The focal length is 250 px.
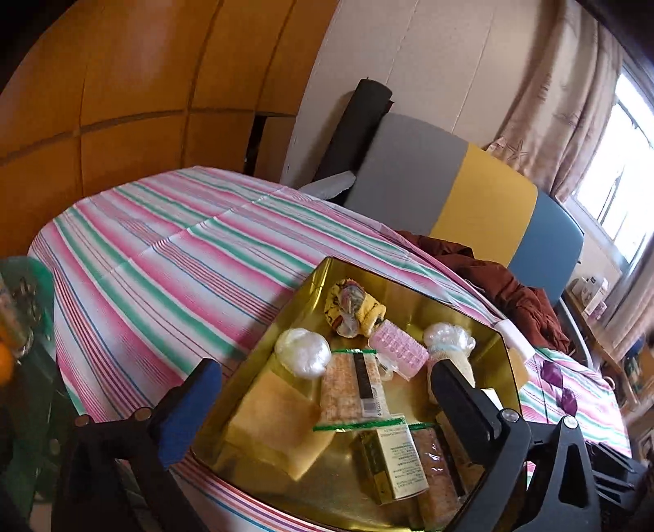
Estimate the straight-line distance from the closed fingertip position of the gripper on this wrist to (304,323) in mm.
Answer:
157

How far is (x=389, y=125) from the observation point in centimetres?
88.3

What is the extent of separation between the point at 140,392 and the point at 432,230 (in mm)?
1039

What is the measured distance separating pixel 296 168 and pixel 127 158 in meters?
1.027

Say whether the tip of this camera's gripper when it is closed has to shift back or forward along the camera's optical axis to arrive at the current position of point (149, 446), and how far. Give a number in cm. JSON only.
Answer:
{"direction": "back", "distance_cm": 8.2}

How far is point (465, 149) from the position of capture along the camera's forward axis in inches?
31.81

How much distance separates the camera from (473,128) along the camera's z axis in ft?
2.927

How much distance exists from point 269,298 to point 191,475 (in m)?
0.218

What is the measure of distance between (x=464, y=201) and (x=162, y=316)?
41.01 inches

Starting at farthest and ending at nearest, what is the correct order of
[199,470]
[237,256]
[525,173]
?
[525,173] > [237,256] > [199,470]

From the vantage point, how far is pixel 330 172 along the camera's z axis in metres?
1.082

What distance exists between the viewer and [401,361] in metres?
0.248

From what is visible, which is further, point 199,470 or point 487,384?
point 487,384

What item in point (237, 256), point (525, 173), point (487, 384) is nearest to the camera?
point (487, 384)

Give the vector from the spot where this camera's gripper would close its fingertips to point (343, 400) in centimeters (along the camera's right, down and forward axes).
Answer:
(1.4, 5.0, 4.2)

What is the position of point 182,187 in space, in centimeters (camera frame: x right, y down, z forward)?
(-33.0, -22.8, 48.1)

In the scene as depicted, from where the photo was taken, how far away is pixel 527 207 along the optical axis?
0.769m

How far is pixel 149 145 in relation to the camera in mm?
518

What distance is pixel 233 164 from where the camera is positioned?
0.954 m

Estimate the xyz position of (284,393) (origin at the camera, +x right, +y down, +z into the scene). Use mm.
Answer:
(-30, 80, 175)

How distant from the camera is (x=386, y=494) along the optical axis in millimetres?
131

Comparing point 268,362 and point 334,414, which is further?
point 268,362

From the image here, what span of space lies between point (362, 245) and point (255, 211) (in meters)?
0.220

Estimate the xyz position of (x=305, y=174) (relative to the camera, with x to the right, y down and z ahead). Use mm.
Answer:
(-116, -648, 1364)

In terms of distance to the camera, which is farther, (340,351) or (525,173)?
(525,173)

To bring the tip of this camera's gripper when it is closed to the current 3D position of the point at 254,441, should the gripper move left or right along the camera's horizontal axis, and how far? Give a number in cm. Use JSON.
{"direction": "left", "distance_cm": 4.7}

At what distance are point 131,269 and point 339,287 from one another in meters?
0.272
